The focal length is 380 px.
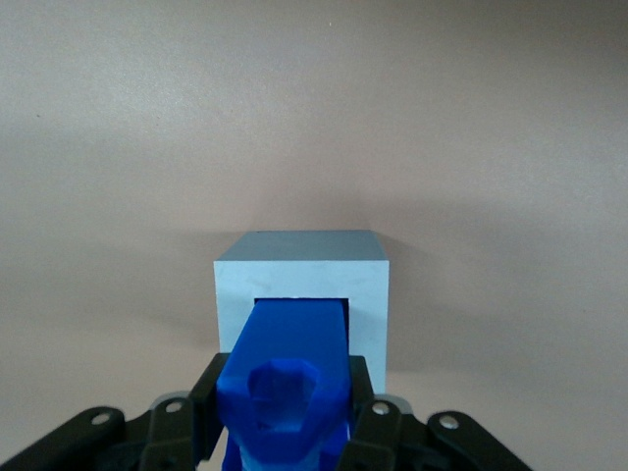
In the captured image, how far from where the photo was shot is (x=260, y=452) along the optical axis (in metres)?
0.11

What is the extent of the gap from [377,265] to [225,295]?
0.264 feet

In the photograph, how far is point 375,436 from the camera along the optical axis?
0.09 m

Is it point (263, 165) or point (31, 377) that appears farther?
point (31, 377)

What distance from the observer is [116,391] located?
302mm

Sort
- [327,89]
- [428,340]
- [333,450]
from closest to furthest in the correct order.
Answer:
[333,450] → [327,89] → [428,340]

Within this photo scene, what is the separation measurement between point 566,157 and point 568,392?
182 mm

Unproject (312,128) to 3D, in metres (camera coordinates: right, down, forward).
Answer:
(-0.004, -0.074, 0.257)

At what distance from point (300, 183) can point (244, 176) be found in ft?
0.13

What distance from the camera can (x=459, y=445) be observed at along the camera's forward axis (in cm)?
9.2

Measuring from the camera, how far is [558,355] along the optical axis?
287 millimetres

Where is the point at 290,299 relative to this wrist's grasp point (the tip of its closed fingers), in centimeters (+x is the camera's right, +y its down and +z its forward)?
(-0.5, -2.0, 4.2)

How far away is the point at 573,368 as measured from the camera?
289 millimetres

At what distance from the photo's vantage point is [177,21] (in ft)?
0.81

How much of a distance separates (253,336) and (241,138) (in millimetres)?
154

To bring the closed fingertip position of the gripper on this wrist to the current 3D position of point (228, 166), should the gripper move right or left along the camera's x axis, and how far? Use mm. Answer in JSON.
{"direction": "left", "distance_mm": 53}

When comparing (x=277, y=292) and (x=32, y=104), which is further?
(x=32, y=104)

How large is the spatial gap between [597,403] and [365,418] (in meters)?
0.29

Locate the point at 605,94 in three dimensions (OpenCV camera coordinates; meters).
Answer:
(0.191, -0.094, 0.249)

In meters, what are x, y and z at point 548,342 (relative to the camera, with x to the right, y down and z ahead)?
(0.175, 0.081, 0.285)

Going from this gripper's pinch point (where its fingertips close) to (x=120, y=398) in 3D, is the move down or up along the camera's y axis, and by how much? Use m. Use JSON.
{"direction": "down", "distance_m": 0.079}

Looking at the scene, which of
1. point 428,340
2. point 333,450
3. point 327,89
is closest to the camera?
point 333,450

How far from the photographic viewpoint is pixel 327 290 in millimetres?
196

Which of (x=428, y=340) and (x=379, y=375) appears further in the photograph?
(x=428, y=340)

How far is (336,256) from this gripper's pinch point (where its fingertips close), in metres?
0.07

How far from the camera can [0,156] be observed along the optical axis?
26.6 cm

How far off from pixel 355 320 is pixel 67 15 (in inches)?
10.59
